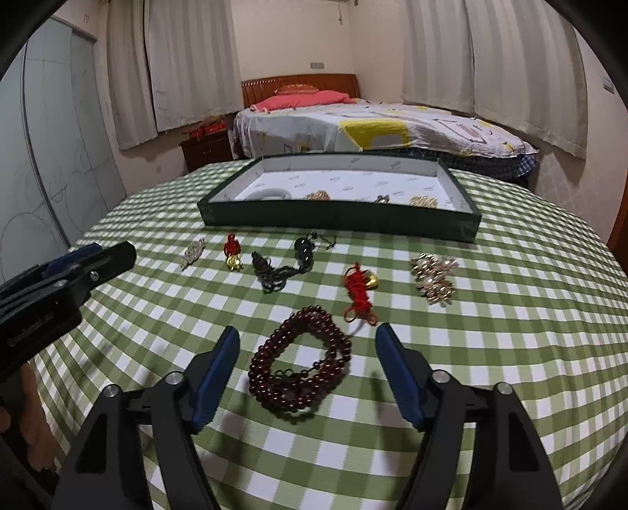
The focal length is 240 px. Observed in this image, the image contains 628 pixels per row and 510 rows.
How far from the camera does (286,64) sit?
1909mm

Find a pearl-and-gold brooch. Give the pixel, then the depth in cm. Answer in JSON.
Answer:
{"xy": [433, 276], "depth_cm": 17.1}

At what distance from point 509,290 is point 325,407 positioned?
0.614ft

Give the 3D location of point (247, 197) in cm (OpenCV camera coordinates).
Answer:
(-8.4, -10.3, 32.6)

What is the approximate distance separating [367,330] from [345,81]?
3.08m

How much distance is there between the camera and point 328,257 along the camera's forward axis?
0.723 feet

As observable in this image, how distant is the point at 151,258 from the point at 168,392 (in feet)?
0.82

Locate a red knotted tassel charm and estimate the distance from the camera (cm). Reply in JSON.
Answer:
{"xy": [360, 288], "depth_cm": 16.9}

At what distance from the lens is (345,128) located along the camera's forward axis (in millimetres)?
527

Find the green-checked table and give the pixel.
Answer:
(509, 354)

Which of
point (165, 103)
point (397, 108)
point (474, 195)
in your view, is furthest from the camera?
point (165, 103)

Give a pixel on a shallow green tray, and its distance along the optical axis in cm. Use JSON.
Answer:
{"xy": [338, 222], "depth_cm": 24.5}

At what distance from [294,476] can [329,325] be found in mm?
96

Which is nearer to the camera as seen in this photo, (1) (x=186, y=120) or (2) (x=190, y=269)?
(2) (x=190, y=269)

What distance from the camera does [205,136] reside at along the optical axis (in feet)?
5.89

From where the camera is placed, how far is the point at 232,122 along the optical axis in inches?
81.78

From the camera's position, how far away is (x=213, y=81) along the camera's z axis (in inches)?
66.81

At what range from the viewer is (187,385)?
69 mm

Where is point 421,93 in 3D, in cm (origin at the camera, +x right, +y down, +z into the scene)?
(98.5, -150.3, 145.7)

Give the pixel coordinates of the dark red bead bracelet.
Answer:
(300, 366)

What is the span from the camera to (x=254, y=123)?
54.79 inches

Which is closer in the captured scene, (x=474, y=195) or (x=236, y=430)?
(x=236, y=430)
